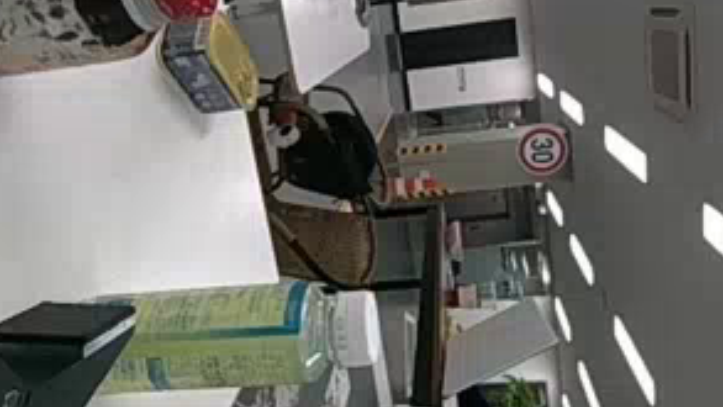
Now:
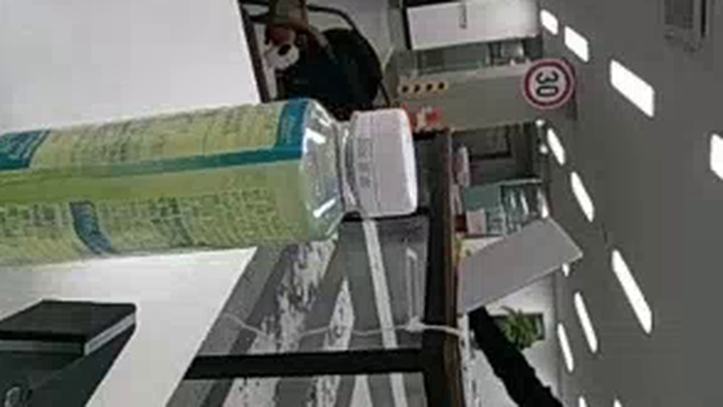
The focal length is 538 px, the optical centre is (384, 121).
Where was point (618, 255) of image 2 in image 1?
[619, 322]
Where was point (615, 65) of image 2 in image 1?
[609, 130]
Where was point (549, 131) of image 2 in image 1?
[547, 193]
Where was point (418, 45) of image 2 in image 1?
[417, 106]
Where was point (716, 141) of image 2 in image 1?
[708, 211]
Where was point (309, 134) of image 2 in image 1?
[306, 312]
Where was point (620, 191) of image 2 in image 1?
[618, 256]
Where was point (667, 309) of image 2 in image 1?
[670, 381]
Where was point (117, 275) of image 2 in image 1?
hidden
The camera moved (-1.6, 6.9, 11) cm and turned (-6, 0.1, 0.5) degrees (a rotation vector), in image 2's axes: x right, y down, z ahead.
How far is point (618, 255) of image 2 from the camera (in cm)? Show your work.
Match in image 1: (619, 322)
Lens distortion: small
With the camera's turn undone = (619, 322) rotated by (6, -0.1, -0.5) degrees = (612, 258)
Disparity in x = 612 − 618 = -6 px, too small to triangulate
Depth by eye ≈ 581.8 cm
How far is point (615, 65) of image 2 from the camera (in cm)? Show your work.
Match in image 1: (609, 130)
Lens distortion: small
With the camera's turn undone = (609, 130) rotated by (6, -0.1, -0.5) degrees = (609, 72)
Disparity in y = 72 − 65 = 7 px, too small to triangulate
Depth by eye ≈ 531.9 cm
